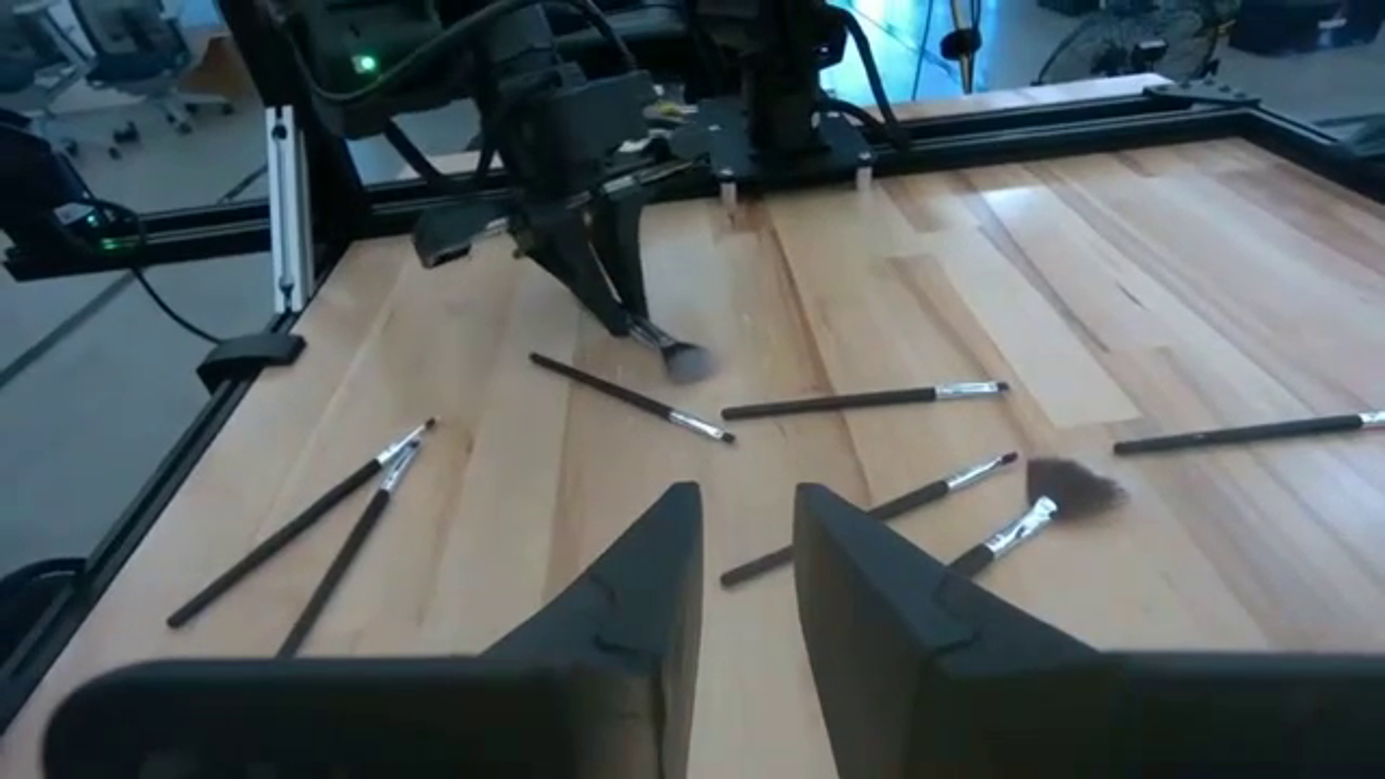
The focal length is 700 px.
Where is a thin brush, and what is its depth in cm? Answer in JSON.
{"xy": [935, 490], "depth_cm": 29.6}
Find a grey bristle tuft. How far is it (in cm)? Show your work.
Position in the image: (1061, 479)
Edges: (1026, 489), (1122, 489)
Size in the image = 1122 − 1026 = 96 px
Physical size ≈ 3.8 cm
Depth = focal length × physical size / size in the image = 700 × 3.8 / 96 = 27.7 cm
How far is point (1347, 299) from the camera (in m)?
0.375
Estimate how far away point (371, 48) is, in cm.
32.9
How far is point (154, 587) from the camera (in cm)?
30.0
